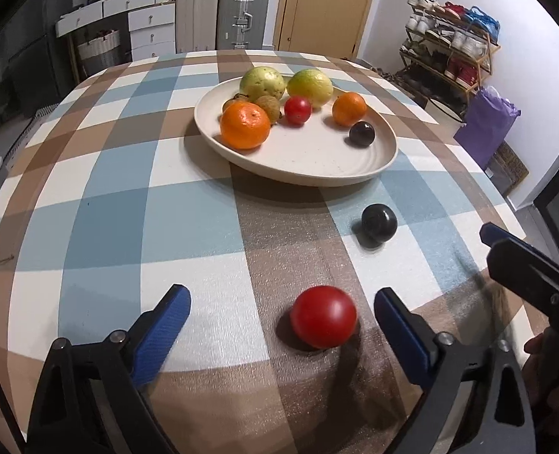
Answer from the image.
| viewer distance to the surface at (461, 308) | 15.5 centimetres |
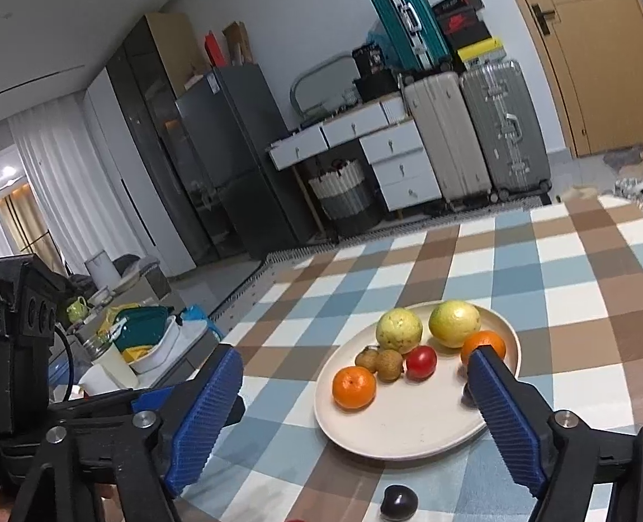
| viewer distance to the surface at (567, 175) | 186.2 centimetres |
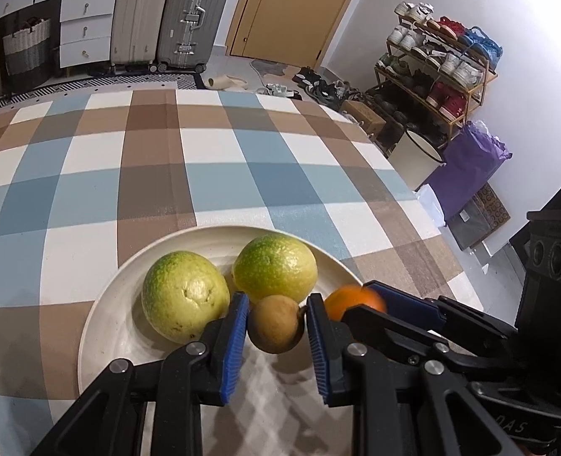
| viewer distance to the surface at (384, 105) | 159.6 centimetres |
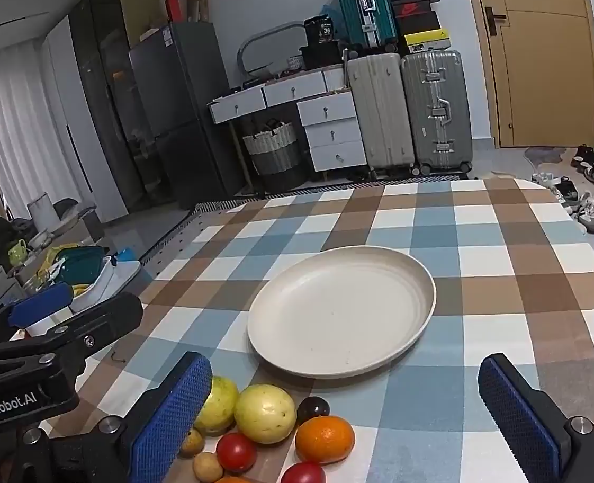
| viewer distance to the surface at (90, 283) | 80.8 centimetres |
